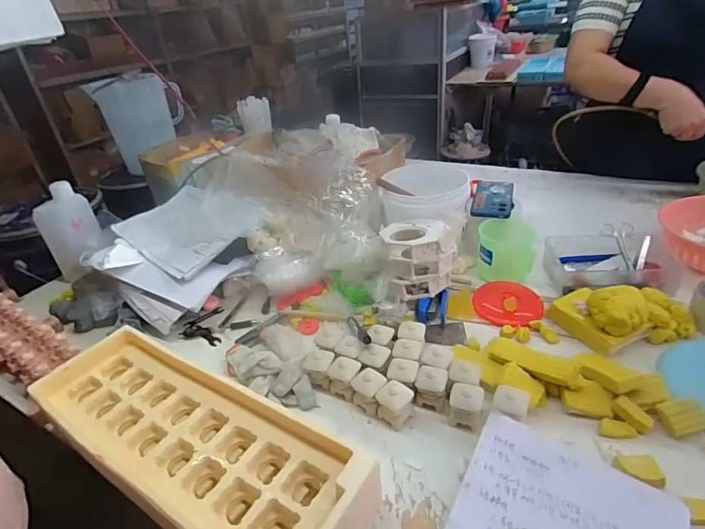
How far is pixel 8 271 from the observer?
1.06 metres

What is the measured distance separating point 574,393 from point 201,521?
46.6 cm

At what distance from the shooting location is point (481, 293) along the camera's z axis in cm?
77.6

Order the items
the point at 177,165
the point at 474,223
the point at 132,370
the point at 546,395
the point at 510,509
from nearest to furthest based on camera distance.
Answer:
the point at 510,509 < the point at 546,395 < the point at 132,370 < the point at 474,223 < the point at 177,165

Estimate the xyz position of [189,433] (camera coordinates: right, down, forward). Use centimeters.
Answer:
(-20.3, 21.1, 53.3)

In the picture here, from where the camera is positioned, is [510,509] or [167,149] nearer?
[510,509]

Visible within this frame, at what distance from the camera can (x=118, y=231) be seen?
0.92m

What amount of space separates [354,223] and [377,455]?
1.260 feet

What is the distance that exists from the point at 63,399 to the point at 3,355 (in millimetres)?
227

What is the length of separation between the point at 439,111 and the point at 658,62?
1677mm

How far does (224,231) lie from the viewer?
0.85 m

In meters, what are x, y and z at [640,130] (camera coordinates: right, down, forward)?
(0.694, -0.323, 1.028)

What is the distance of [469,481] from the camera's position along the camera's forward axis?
1.552ft

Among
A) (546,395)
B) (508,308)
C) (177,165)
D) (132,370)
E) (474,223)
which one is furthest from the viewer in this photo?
(177,165)

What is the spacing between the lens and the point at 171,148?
1138mm

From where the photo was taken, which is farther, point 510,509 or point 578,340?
point 578,340

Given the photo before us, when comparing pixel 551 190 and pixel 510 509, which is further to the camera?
pixel 551 190

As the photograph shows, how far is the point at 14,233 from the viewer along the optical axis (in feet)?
3.42

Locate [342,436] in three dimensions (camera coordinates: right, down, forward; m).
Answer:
(-0.014, 0.230, 0.570)

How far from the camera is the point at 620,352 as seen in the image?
645 millimetres

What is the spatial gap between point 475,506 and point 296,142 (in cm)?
84.4

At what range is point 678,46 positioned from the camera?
3.227ft

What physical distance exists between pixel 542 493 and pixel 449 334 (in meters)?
0.29
